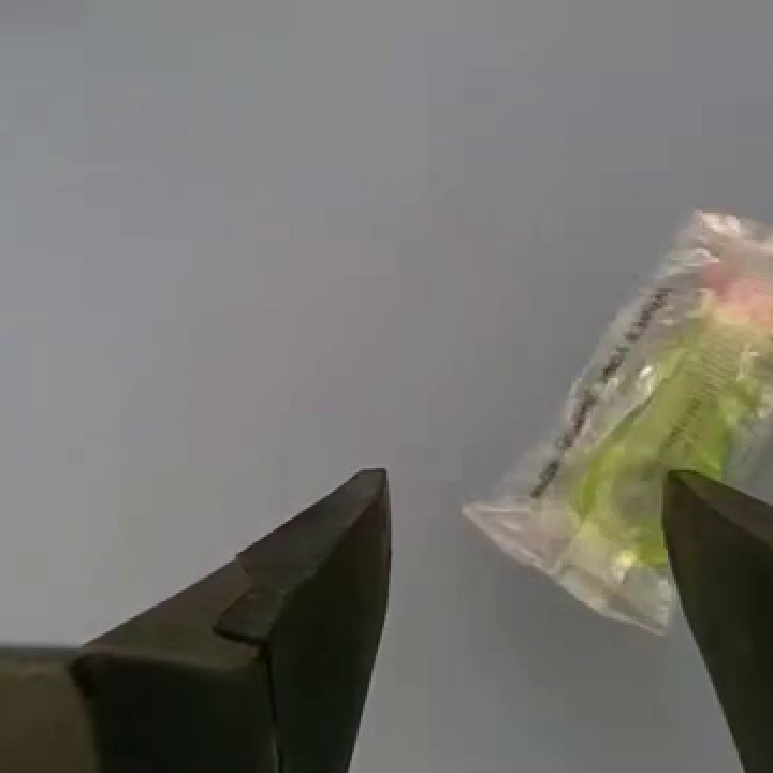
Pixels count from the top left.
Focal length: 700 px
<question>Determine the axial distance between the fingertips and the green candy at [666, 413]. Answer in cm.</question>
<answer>1.9 cm ahead.</answer>
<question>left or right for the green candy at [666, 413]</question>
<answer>Right for the green candy at [666, 413].</answer>
